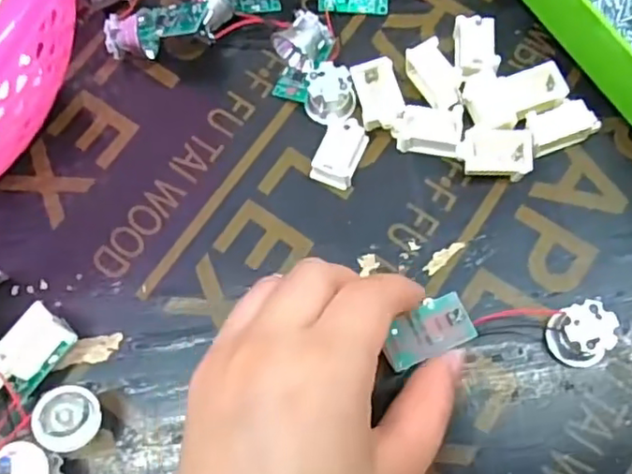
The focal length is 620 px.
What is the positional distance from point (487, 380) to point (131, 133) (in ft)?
0.618

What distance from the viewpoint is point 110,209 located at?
10.80 inches

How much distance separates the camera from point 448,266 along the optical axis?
25.2 cm

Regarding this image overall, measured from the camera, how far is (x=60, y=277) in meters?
0.268

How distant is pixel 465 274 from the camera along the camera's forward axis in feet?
0.822

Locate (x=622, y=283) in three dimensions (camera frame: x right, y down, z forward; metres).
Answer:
(0.124, 0.019, 0.244)

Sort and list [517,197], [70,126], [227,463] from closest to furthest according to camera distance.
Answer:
[227,463], [517,197], [70,126]

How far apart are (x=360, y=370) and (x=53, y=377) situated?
0.142 metres

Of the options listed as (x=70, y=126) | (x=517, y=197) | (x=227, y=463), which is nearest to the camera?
(x=227, y=463)

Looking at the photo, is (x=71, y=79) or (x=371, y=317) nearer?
(x=371, y=317)

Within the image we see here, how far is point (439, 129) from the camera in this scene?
0.844 ft

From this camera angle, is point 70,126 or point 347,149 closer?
point 347,149

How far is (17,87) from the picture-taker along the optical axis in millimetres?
222

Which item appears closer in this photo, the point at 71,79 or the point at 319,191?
the point at 319,191

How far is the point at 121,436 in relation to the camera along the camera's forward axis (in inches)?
9.69

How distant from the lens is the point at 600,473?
0.223 m

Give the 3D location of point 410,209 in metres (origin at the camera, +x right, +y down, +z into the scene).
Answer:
(0.040, -0.012, 0.262)

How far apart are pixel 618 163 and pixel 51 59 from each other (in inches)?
9.18

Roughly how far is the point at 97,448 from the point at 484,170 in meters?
0.191

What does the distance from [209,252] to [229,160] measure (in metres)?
0.043

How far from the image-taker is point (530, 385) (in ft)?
0.776

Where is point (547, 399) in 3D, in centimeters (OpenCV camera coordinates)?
(8.9, 6.3, 23.4)
